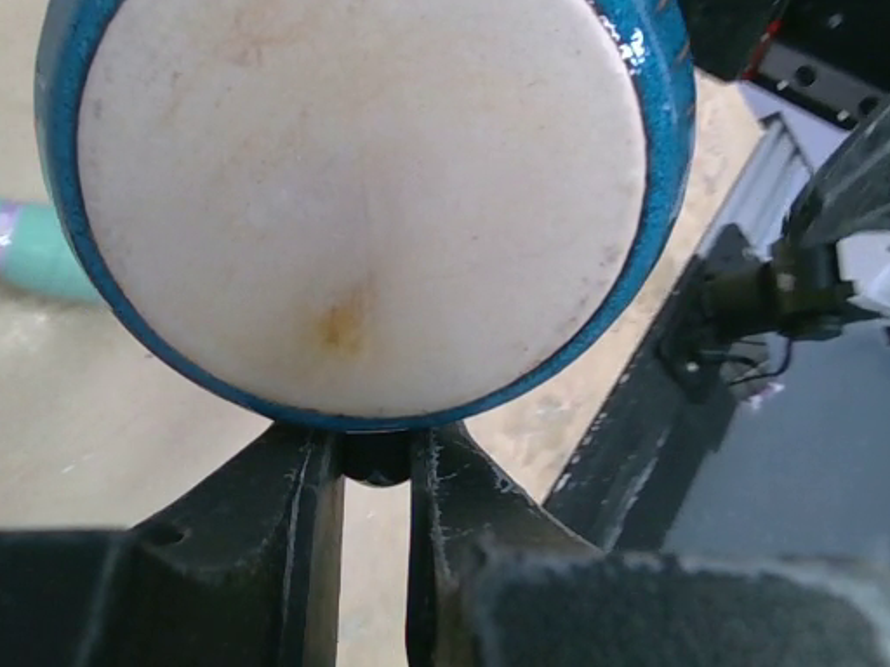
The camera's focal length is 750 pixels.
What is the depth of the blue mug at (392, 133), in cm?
8.3
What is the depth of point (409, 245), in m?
0.08
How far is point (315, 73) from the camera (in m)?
0.08
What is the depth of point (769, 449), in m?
0.71
